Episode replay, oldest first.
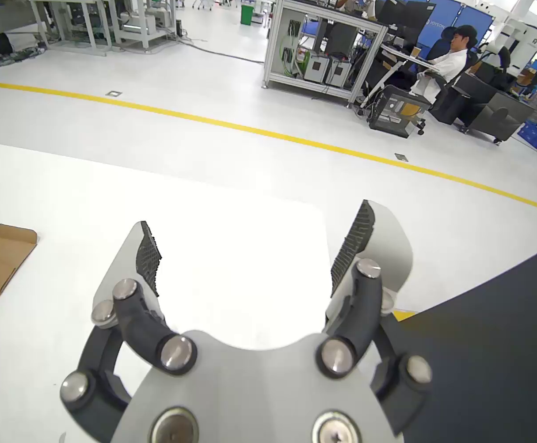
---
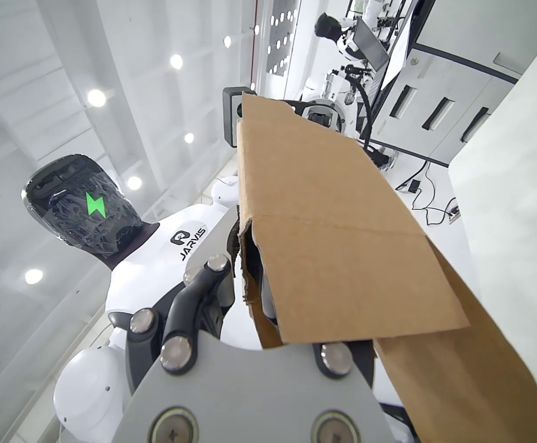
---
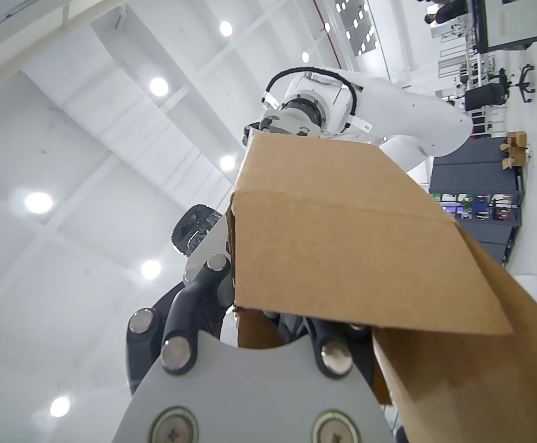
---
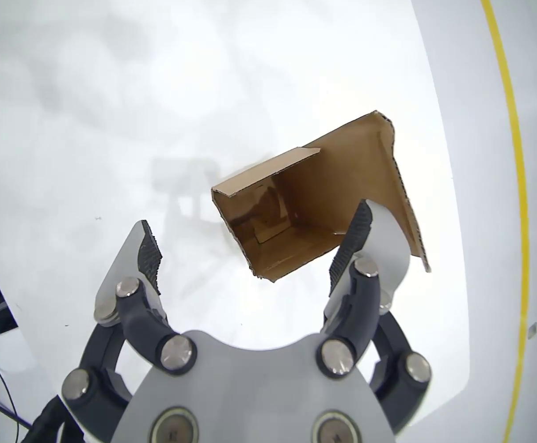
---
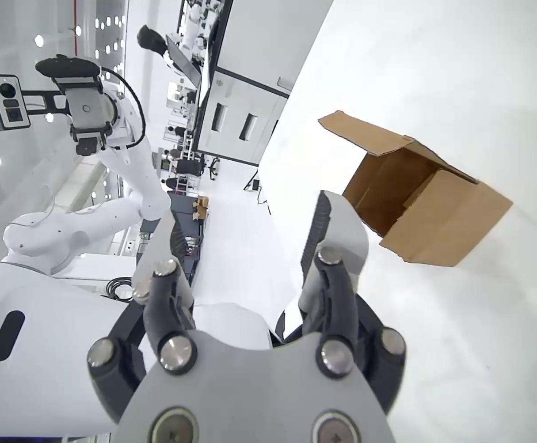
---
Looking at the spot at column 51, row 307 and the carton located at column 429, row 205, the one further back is the spot at column 51, row 307.
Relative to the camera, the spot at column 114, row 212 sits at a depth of 1.7 ft.
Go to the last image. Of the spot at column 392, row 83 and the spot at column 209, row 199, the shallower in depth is the spot at column 392, row 83.
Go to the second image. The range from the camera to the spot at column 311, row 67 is 17.9 ft.
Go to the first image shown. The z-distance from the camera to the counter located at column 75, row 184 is 1.2 ft.
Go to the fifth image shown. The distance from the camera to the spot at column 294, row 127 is 1.8 ft.
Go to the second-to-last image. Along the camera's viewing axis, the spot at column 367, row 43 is 0.8 ft out.
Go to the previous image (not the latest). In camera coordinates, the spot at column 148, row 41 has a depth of 0.7 ft.
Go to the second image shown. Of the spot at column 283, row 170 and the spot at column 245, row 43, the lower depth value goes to the spot at column 283, row 170.
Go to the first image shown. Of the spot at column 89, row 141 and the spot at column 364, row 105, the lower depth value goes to the spot at column 89, row 141.
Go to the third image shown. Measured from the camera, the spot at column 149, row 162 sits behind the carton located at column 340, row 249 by 10.1 ft.
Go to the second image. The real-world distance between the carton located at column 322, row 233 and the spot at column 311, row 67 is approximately 22.6 ft.
